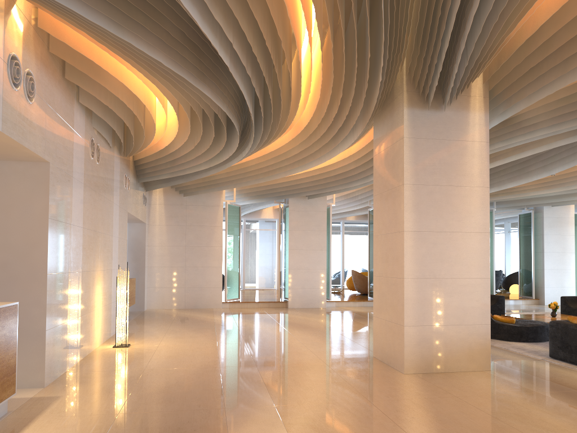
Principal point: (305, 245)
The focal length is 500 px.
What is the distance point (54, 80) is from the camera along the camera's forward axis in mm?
5945

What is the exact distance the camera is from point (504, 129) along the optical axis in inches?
335

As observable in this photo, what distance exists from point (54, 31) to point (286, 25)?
2.57 m

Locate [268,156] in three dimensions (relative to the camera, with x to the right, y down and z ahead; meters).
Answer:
(-0.86, -2.05, 11.54)

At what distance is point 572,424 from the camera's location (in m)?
4.51

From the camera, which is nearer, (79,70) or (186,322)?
(79,70)

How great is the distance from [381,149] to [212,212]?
367 inches

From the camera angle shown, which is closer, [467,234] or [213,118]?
[467,234]

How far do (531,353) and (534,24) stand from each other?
5.03 m

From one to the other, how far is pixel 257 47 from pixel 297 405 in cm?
384

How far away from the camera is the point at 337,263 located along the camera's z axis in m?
24.2

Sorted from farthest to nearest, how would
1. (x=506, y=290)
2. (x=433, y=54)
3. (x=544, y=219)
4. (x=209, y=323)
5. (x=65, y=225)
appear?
(x=506, y=290) > (x=544, y=219) > (x=209, y=323) > (x=65, y=225) > (x=433, y=54)

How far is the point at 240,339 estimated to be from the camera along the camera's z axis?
30.9 ft

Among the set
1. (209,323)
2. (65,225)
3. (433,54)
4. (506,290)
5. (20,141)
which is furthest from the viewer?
(506,290)

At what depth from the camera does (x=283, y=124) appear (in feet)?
29.1

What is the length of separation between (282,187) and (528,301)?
985 centimetres

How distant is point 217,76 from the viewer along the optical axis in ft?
20.4

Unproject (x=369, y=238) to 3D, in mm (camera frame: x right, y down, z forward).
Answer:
(2272, -254, 17712)

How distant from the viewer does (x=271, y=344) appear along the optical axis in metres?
8.84

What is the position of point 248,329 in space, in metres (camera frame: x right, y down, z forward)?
(-1.25, 1.82, 10.84)

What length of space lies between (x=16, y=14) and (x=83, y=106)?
2.64 meters

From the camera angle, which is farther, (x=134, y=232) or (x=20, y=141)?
(x=134, y=232)

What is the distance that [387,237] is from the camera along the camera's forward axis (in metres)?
7.22
